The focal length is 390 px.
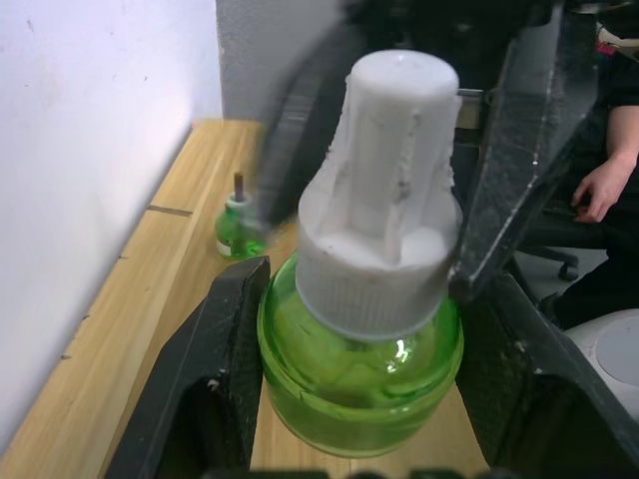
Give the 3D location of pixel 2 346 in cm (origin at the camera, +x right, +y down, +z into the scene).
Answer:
(-17.6, 6.0, 21.5)

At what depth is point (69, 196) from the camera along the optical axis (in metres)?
0.27

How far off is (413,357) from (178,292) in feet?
0.88

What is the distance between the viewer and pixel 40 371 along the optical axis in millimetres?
246

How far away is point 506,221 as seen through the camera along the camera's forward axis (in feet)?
0.20

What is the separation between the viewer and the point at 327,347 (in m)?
0.07

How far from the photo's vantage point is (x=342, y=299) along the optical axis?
0.06 m

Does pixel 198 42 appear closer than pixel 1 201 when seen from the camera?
No

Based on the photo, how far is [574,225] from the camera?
0.92 metres

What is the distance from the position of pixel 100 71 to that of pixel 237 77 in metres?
0.44

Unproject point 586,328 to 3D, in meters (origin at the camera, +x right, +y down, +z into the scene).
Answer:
(0.231, 0.079, 0.339)

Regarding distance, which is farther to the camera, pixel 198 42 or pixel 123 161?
pixel 198 42

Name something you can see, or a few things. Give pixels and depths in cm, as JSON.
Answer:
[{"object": "green bottle", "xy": [359, 370], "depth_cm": 6.5}]

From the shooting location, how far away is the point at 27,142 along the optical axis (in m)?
0.23

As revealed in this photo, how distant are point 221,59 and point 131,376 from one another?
599 mm

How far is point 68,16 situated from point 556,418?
0.34 metres

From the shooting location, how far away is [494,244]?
0.06m

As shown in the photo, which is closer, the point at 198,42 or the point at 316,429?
the point at 316,429
